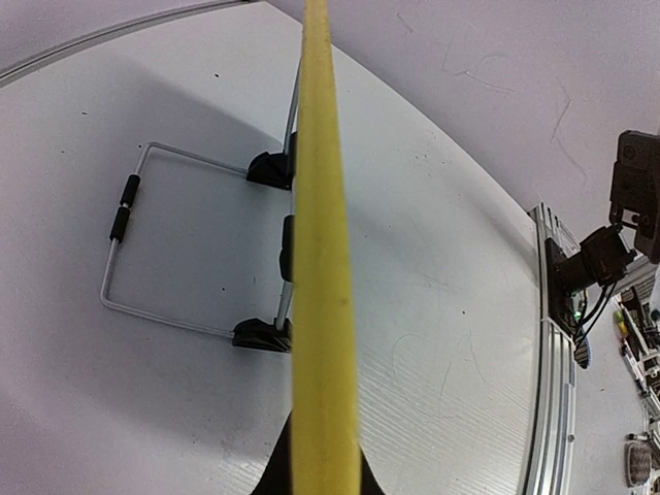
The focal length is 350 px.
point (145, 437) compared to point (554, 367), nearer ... point (145, 437)
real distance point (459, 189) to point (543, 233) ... 24.2 cm
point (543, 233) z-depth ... 59.4 cm
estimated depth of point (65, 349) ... 17.6 cm
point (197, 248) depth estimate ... 26.2 cm
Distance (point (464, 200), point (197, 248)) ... 40.5 cm
